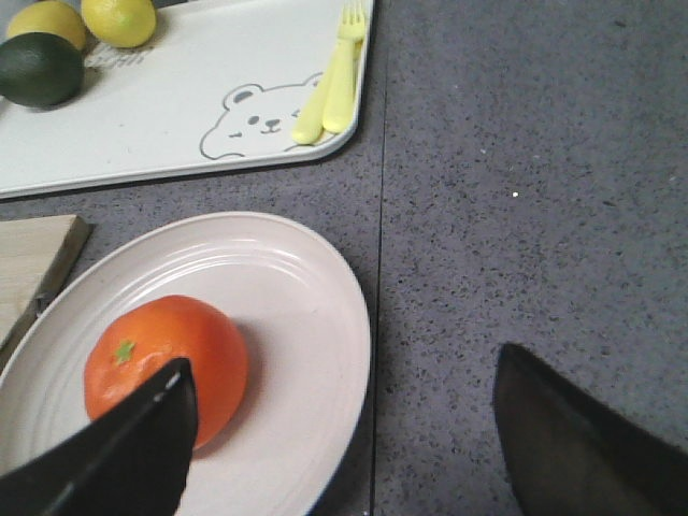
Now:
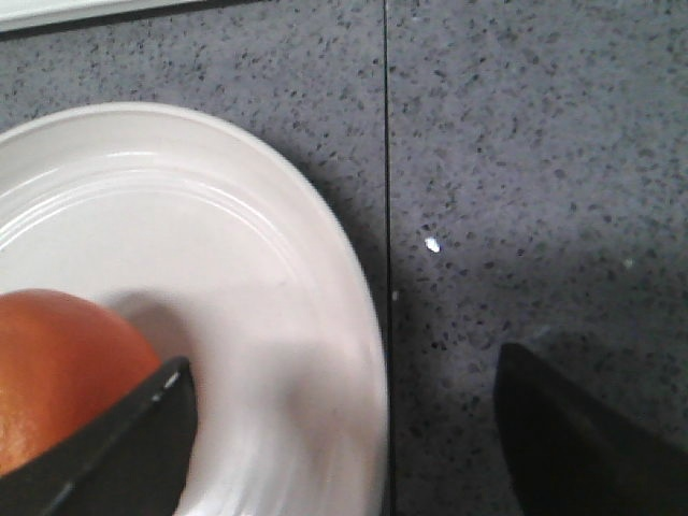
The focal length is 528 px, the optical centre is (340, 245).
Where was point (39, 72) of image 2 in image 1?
[171, 202]
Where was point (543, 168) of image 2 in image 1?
[466, 250]
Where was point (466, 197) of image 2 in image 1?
[423, 265]
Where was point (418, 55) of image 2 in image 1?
[400, 193]
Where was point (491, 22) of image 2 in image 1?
[442, 177]
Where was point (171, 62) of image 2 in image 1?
[255, 197]
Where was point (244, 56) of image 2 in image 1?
[299, 194]
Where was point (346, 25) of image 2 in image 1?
[360, 177]
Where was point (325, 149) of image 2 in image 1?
[344, 242]
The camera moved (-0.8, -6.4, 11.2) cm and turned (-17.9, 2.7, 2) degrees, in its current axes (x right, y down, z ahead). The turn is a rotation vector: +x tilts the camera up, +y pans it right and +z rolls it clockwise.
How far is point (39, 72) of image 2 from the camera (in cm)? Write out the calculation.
Match in image 1: (171, 202)
Lens distortion: small
Without the rotation = (171, 202) rotated by (17.9, -2.7, -2) degrees = (124, 31)
Disparity in x = 124 - 39 = 85 px
Pixels from centre = 124 - 340 = -216 px
Depth = (focal length × move right - pixels from centre × move ahead) / disparity = (528 × (-0.8) - (-216) × 11.2) / 85 = (-422.4 - (-2419.2)) / 85 = 1996.8 / 85 = 23.5 cm
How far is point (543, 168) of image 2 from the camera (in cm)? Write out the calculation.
Match in image 1: (466, 250)
Lens distortion: small
Without the rotation = (466, 250) rotated by (17.9, -2.7, -2) degrees = (442, 77)
Disparity in x = 442 - 543 = -101 px
Pixels from centre = 442 - 340 = 102 px
Depth = (focal length × move right - pixels from centre × move ahead) / disparity = (528 × (-0.8) - 102 × 11.2) / (-101) = (-422.4 - 1142.4) / (-101) = -1564.8 / (-101) = 15.5 cm
